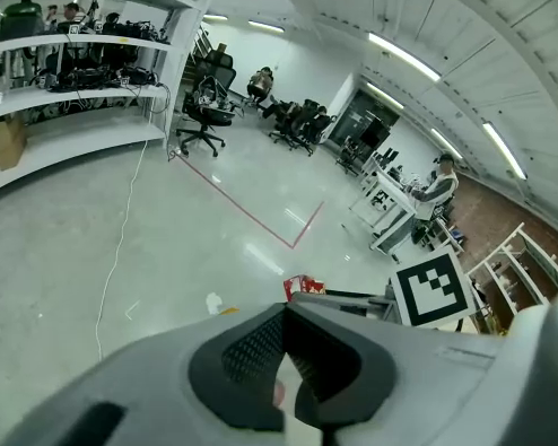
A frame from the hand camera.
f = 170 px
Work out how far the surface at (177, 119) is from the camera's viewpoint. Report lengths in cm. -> 181.1 cm.
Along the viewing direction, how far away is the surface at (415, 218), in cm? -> The depth is 182.4 cm.
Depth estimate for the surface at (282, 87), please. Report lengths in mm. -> About 4098 mm.
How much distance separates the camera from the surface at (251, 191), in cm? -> Roughly 179.3 cm from the viewpoint.
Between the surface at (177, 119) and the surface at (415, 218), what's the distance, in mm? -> Somewhere around 3286 mm.
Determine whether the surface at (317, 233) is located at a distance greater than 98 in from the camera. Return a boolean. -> false
